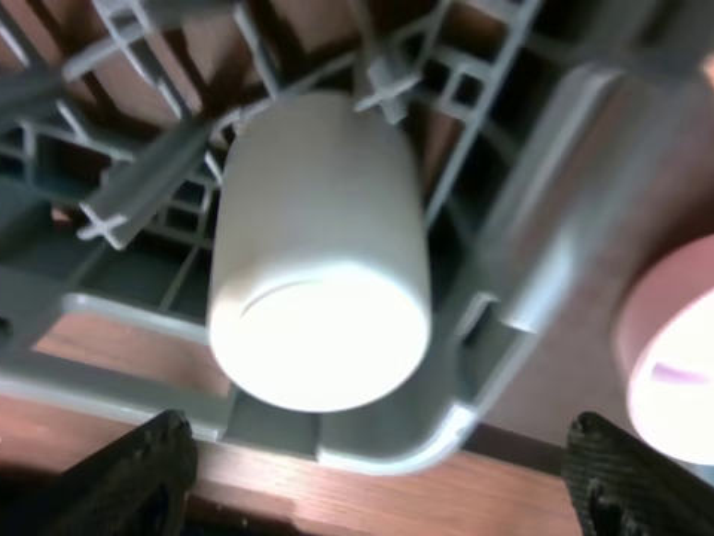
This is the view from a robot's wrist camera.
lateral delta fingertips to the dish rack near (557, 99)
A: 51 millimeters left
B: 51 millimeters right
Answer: B
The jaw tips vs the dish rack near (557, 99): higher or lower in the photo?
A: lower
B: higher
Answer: A
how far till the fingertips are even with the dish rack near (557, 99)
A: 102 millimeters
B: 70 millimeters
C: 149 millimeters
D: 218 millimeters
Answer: B
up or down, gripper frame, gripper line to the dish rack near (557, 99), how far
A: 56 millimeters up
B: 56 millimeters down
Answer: A
